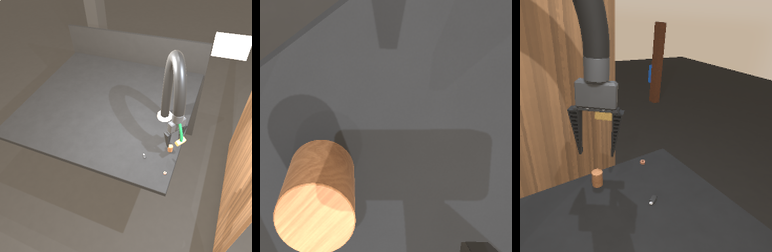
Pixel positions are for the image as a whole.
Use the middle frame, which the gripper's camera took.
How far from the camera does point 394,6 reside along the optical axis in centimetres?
13.9

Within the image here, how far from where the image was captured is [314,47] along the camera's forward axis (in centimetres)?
14.1

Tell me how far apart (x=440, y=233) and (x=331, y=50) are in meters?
0.090

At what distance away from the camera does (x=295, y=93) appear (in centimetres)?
14.5

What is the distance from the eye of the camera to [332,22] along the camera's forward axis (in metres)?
0.139

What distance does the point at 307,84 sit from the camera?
0.145 meters

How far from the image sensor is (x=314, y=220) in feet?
0.392

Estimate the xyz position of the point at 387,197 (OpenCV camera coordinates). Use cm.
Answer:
(0.0, 2.9, 16.3)

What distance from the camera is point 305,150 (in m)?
0.144

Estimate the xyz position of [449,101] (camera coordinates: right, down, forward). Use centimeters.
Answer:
(2.3, -0.9, 15.2)

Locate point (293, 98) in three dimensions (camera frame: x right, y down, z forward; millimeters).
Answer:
(-35, -10, 146)

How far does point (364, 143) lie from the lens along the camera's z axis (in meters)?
0.154

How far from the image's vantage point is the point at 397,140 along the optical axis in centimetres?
15.5
